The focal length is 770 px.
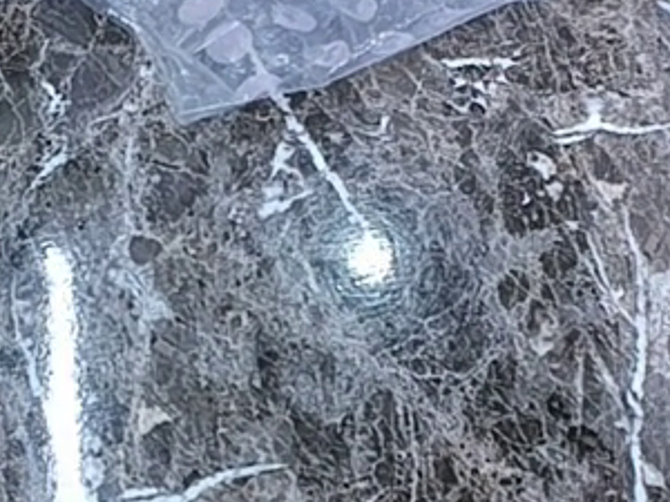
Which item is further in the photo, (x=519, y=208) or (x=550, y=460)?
(x=519, y=208)

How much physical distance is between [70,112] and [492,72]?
0.760 ft

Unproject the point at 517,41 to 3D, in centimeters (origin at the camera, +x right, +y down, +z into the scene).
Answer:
(10.4, -11.6, 41.1)

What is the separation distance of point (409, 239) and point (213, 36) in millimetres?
168

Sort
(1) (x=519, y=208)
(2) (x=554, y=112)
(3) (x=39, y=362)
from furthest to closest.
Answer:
(2) (x=554, y=112)
(1) (x=519, y=208)
(3) (x=39, y=362)

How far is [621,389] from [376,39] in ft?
0.73

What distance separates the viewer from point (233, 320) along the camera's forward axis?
13.48 inches

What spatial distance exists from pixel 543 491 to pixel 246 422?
0.13 m

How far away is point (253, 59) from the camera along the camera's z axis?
41.3 centimetres

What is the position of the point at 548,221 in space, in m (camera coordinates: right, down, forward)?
(0.102, -0.015, 0.359)

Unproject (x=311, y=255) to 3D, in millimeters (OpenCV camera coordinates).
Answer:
(-11, 2, 355)

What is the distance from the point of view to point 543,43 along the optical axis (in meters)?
0.41

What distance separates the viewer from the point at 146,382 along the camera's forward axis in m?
0.33

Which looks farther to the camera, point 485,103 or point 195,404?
point 485,103

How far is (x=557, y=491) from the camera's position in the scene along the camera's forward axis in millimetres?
302

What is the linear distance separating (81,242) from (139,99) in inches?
3.58

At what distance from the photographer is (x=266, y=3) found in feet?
1.42

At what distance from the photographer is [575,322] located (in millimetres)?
335

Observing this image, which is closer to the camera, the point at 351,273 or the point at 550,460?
the point at 550,460

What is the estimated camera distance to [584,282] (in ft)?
1.13

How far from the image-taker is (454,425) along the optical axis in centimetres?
31.7

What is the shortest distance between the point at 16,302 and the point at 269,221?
13.0 cm

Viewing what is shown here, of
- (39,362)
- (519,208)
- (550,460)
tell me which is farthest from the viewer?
(519,208)
